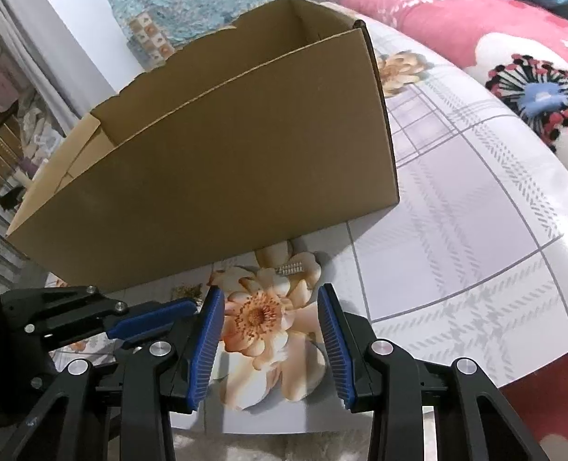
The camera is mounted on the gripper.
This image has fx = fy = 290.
Operator: Give me the range from the camera to the surface at x=466, y=173.
A: 0.15 m
B: 0.05 m
C: 0.09 m
Robot: A: 0.15 m
Operator: How long would a straight line from the surface at x=212, y=382 to the surface at x=170, y=304 be?
A: 0.03 m
B: 0.02 m
C: 0.05 m
Robot: C: 0.05 m
Operator: How far does the surface at x=113, y=285 lie from the point of view of this shot?
A: 0.48 m
B: 0.11 m
C: 0.23 m
Robot: C: 0.23 m
Operator: Checking: how far is the surface at x=170, y=304 from my camera right now?
A: 0.10 m
B: 0.44 m
C: 0.27 m
D: 0.16 m
Robot: D: 0.16 m
Operator: What is the distance between the camera and the surface at x=212, y=382?
A: 0.08 m
B: 0.15 m
Robot: B: 0.15 m
Operator: Range to the surface at x=157, y=45?
A: 3.85 m
B: 2.48 m
C: 1.60 m
Robot: C: 1.60 m
Operator: What's the camera's distance to the surface at x=200, y=191?
A: 0.10 m
B: 0.15 m
Robot: B: 0.15 m
